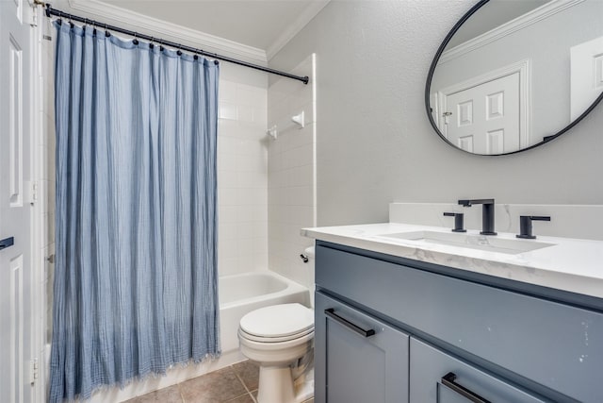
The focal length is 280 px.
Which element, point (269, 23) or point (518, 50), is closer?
point (518, 50)

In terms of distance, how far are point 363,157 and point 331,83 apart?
1.95 ft

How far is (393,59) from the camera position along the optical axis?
1396 mm

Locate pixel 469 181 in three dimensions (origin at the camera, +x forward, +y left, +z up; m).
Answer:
(1.10, -0.66, 0.08)

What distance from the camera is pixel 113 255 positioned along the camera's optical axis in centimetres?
150

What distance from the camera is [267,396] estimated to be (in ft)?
4.61

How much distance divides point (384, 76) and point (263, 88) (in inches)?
57.7

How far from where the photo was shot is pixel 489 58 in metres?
1.04

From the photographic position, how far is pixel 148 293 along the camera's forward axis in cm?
158

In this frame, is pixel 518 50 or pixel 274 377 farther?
pixel 274 377

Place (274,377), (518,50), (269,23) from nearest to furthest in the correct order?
(518,50) → (274,377) → (269,23)

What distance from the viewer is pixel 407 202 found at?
1.32 meters

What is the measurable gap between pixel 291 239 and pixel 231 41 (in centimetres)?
174

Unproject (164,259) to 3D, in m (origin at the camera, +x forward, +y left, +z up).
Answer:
(1.63, 0.80, -0.33)

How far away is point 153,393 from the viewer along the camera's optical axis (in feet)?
5.23

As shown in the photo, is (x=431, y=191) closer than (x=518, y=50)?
No

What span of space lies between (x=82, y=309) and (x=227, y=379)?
2.92ft

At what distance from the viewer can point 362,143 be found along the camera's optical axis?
1.58m

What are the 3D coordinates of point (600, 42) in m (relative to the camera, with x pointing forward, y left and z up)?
(0.79, -0.85, 0.45)

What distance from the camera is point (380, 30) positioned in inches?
57.7

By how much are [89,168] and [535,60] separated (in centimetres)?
196

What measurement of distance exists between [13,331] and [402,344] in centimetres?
132

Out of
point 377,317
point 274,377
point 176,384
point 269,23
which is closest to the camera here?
point 377,317
